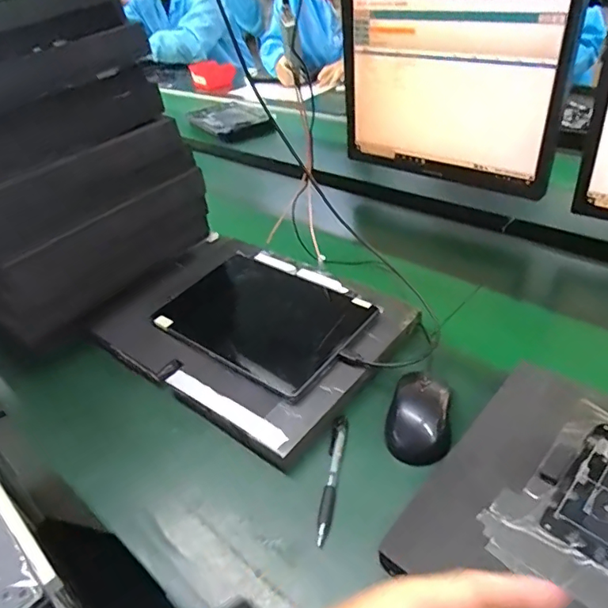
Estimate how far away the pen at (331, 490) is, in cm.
48.9
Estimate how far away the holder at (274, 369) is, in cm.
65.4
